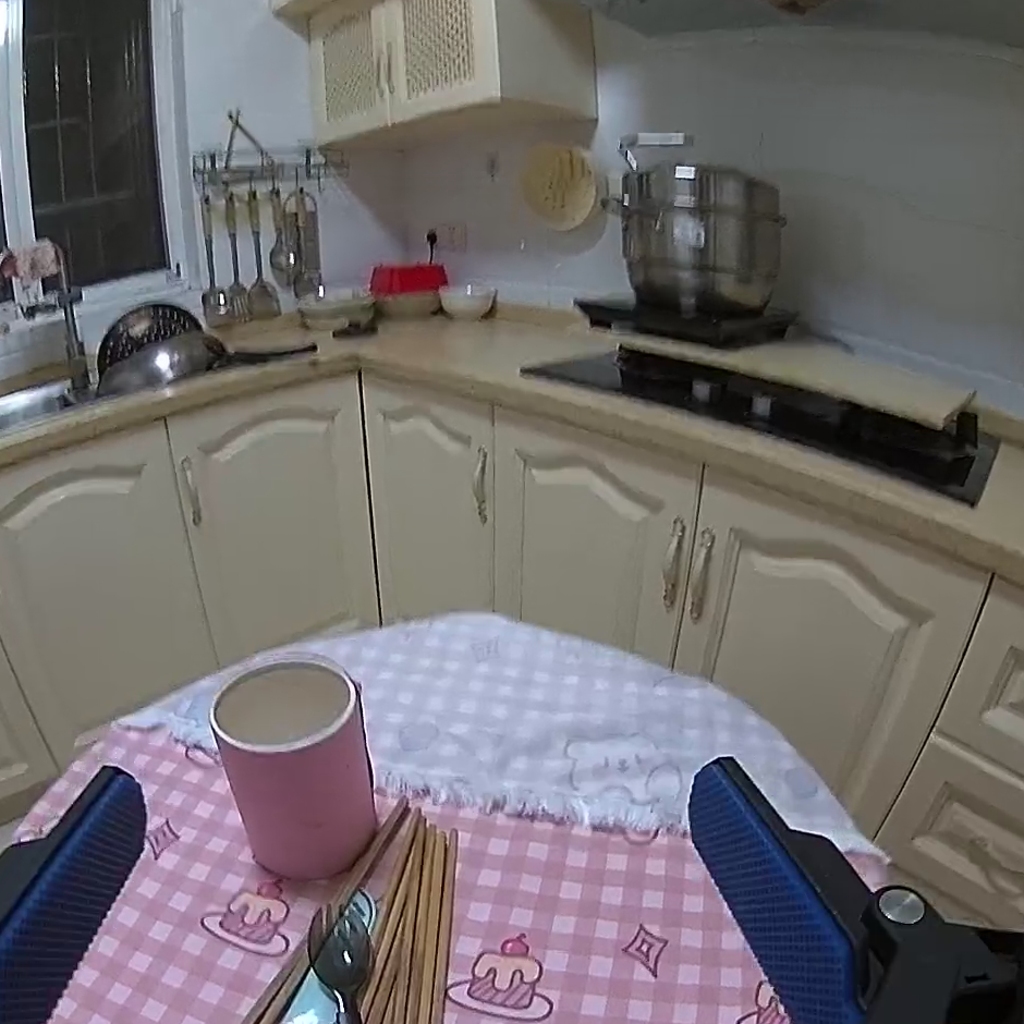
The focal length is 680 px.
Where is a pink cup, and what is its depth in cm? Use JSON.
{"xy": [293, 767], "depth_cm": 32.5}
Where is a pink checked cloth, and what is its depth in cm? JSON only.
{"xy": [576, 942], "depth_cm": 32.1}
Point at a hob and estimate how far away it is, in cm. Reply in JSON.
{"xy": [773, 403], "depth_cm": 82.5}
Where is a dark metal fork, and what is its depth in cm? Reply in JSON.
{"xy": [348, 1006], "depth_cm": 28.3}
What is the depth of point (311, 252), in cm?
177.4
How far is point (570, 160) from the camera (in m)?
1.348
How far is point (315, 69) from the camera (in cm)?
150.6
